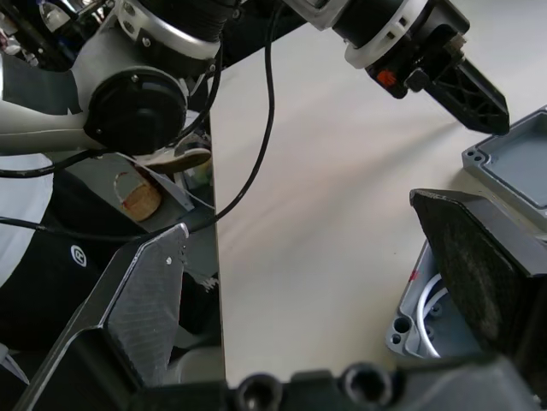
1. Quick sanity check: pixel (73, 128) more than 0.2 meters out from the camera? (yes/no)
yes
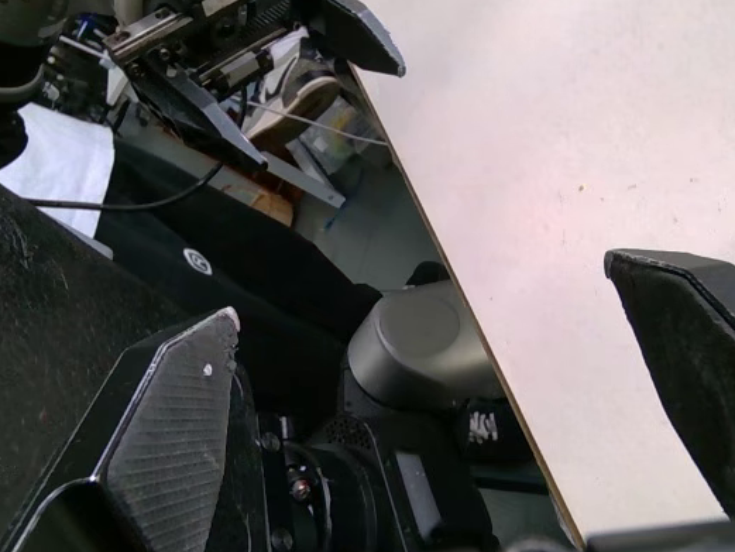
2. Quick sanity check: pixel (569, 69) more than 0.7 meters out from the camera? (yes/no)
no
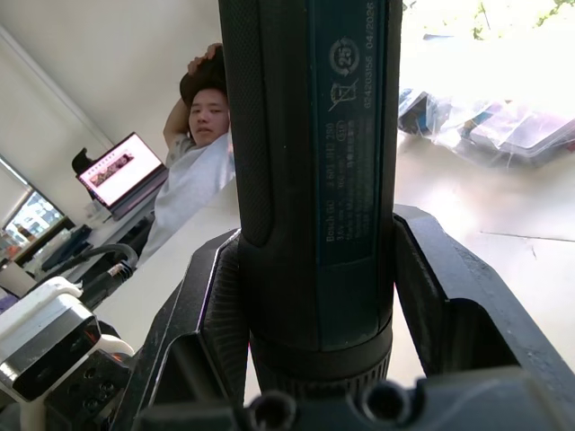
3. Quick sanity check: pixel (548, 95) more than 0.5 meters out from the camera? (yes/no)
no
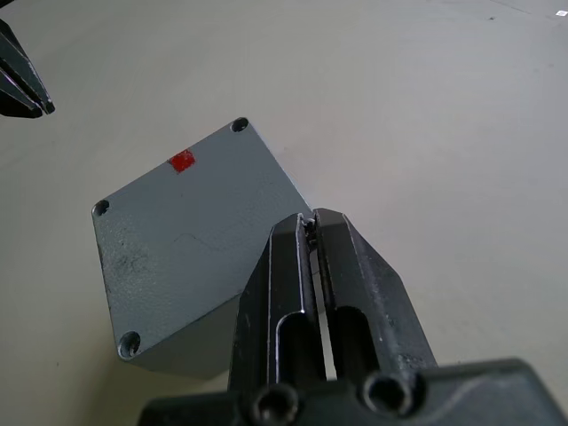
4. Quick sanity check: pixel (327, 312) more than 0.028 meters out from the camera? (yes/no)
yes
